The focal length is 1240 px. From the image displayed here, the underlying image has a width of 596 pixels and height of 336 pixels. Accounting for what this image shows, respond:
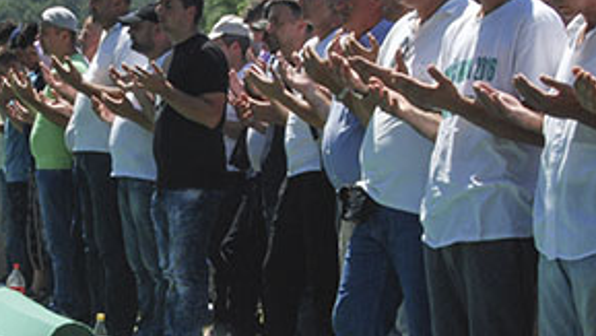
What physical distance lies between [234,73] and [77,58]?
144 centimetres

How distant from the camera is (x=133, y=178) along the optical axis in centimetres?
717

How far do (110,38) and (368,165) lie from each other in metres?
3.00

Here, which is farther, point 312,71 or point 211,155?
point 211,155

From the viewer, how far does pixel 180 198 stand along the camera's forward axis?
664 centimetres

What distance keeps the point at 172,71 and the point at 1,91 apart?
8.46ft

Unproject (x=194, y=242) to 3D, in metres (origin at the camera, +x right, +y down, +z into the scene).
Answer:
(-0.56, 0.40, 6.69)

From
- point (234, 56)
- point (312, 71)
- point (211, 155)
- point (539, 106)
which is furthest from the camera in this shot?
point (234, 56)

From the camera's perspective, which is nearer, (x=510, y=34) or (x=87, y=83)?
(x=510, y=34)

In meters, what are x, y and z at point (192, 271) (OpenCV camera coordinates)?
(-0.57, 0.56, 6.74)

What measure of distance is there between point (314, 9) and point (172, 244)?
149 centimetres

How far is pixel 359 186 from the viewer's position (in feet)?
17.0

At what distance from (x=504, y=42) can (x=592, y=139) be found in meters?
0.63

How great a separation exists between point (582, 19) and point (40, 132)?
4.73 m

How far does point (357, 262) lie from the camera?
17.0 ft

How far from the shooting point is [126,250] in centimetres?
747

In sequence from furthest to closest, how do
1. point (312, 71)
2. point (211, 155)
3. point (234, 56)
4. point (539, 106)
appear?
point (234, 56) > point (211, 155) > point (312, 71) > point (539, 106)

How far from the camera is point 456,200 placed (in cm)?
450

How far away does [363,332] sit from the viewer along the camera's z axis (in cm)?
518

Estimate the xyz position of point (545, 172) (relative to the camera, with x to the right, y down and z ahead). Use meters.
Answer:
(0.82, 0.02, 4.22)

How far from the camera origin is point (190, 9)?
670 cm

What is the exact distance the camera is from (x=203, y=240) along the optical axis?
6728mm

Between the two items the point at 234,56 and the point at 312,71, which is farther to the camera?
the point at 234,56
